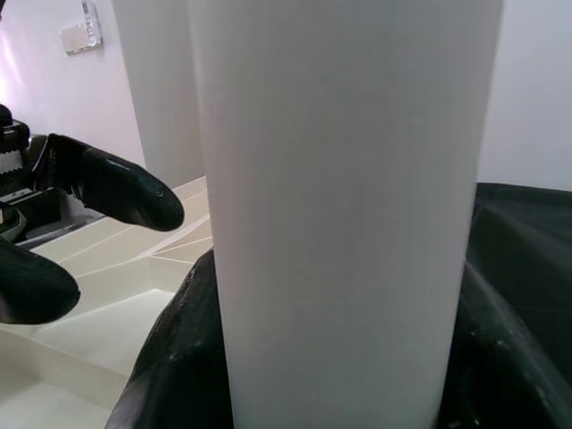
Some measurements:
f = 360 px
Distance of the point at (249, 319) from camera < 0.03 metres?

No.

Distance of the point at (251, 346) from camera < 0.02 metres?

No.

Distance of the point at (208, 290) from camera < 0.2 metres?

Yes.

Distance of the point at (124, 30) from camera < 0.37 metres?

No.

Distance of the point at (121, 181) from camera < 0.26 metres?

Yes.

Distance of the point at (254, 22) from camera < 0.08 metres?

Yes.

